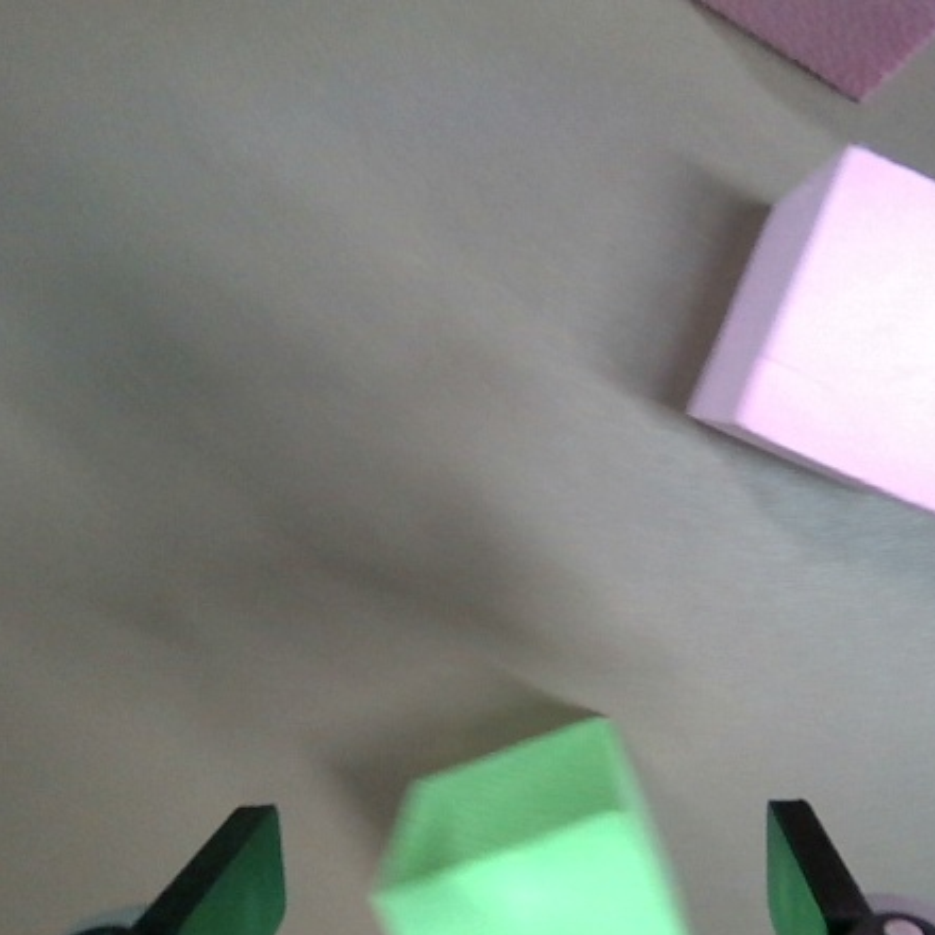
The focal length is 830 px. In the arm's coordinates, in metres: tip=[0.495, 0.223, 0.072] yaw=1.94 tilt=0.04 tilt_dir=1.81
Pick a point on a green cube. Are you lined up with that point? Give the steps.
Green cube: at (536, 882)
Spot straight below the gripper: (531, 686)
Error right in the image: about 0.001 m
Error up in the image: about -0.024 m
Image right, in the arm's axes = (cos(yaw), sin(yaw)) = (cos(1.94), sin(1.94)) = (-0.361, 0.933)
Image up, in the arm's axes = (-sin(yaw), cos(yaw)) = (-0.933, -0.361)
Move = error right * image right + error up * image up = 0.001 * (-0.361, 0.933) + (-0.024) * (-0.933, -0.361) = (0.022, 0.010) m
Goal = tip + move = (0.495, 0.223) + (0.022, 0.010) = (0.517, 0.233) m
Distance to move = sqrt(0.022^2 + 0.010^2) = 0.024 m
Lined up (within 0.02 m)? 0.024 >= 0.02, so no
